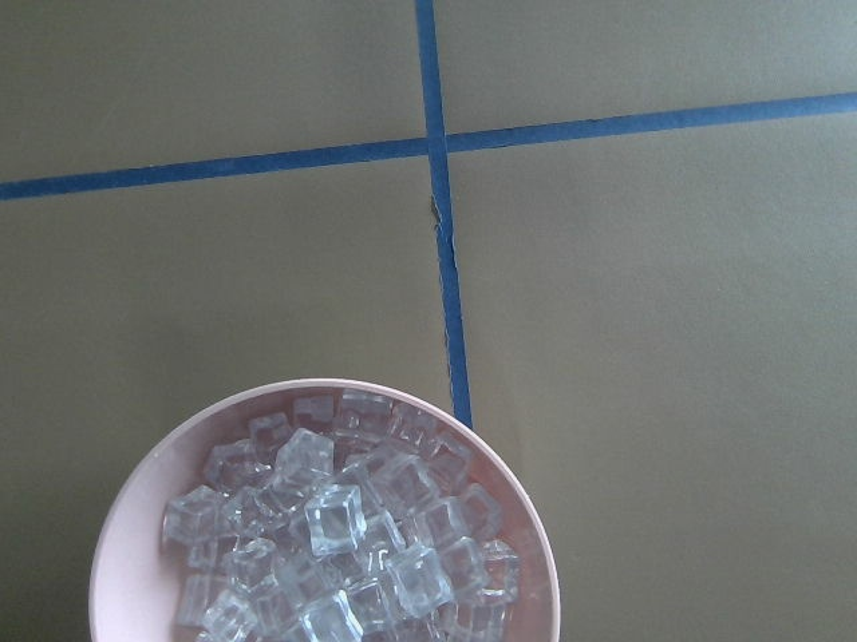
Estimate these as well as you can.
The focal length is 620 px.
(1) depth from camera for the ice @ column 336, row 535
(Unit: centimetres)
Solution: The ice @ column 336, row 535 sits about 27.9 centimetres away.
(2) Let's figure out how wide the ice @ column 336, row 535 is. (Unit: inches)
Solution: Probably around 1.0 inches.
